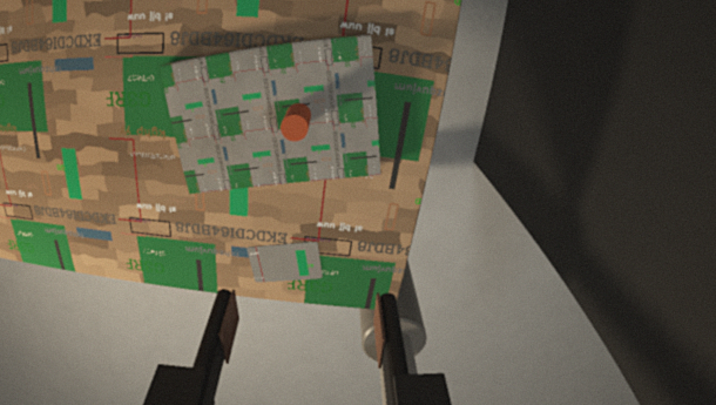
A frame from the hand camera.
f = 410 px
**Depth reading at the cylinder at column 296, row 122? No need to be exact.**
0.35 m

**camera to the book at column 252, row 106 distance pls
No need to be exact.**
0.39 m

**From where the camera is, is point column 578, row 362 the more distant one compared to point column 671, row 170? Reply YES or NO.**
YES

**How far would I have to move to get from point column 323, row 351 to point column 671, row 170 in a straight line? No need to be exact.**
1.38 m

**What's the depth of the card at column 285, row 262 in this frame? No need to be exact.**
0.49 m

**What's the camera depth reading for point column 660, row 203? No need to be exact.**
0.46 m

